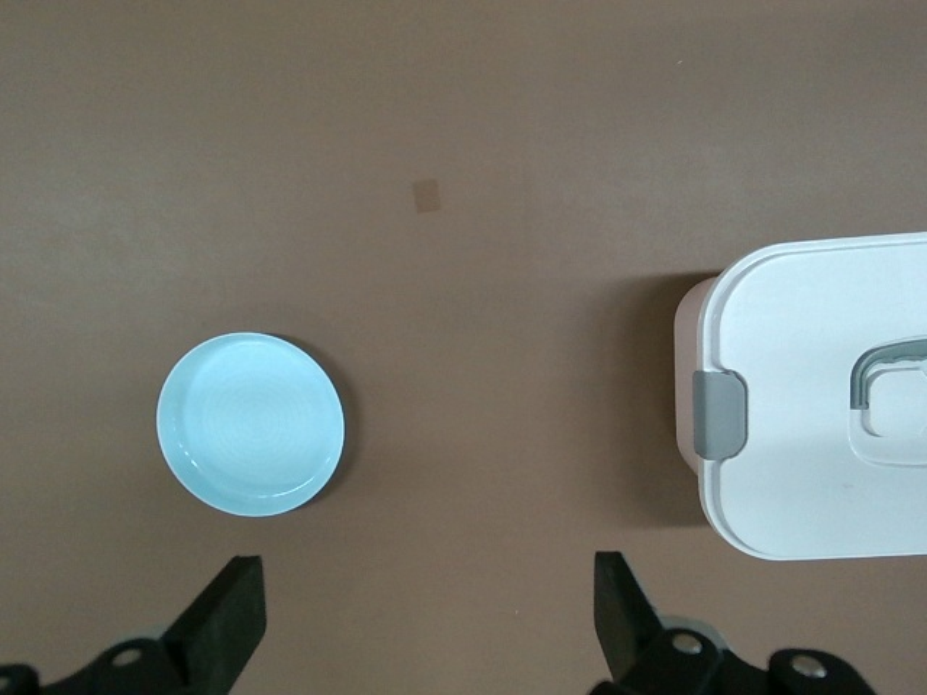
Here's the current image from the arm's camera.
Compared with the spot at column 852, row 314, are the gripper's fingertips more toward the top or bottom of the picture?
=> The gripper's fingertips are closer to the bottom edge than the spot at column 852, row 314.
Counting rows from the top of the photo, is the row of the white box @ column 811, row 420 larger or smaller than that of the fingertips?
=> The row number is smaller for the white box @ column 811, row 420.
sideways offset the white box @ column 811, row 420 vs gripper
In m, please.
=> About 0.257 metres right, I think.
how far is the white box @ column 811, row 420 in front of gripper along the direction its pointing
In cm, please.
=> About 23.8 centimetres, forward only.
